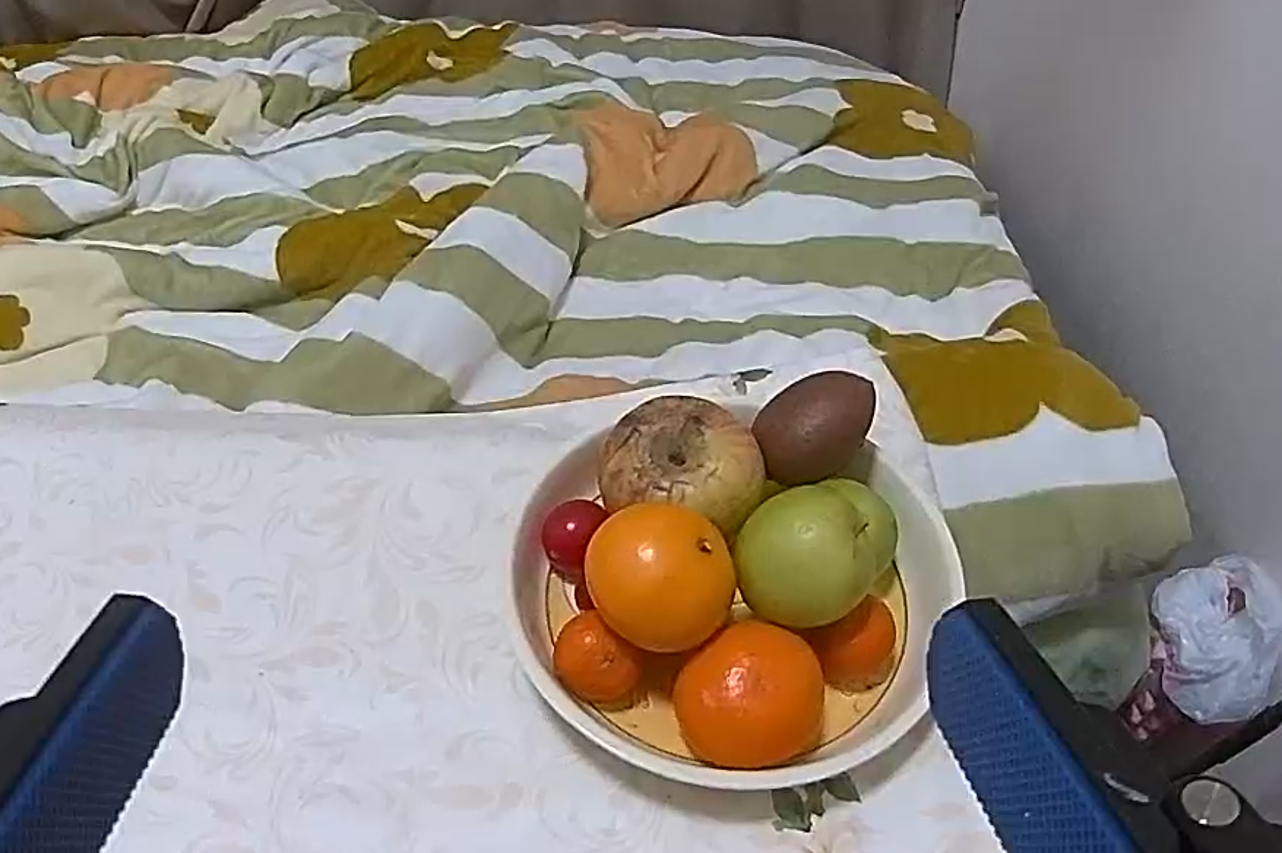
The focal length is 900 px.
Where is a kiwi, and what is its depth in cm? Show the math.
Pixel: (817, 422)
Opposite edges: (803, 379), (835, 475)
Span in pixels = √((835 − 803)² + (475 − 379)²) = 101 px
Actual span ≈ 4.5 cm
Depth = focal length × actual span ÷ span in pixels = 900 × 4.5 ÷ 101 = 40.1 cm
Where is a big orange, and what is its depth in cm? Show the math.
Pixel: (655, 561)
Opposite edges: (585, 577), (734, 577)
Span in pixels = 734 − 585 = 149 px
Actual span ≈ 5.5 cm
Depth = focal length × actual span ÷ span in pixels = 900 × 5.5 ÷ 149 = 33.2 cm
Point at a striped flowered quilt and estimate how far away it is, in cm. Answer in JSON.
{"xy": [338, 206], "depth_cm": 92.9}
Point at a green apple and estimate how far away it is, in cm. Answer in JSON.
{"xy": [809, 548], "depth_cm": 31.7}
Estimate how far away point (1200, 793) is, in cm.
6.3
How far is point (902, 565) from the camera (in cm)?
38.5
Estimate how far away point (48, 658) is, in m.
0.358
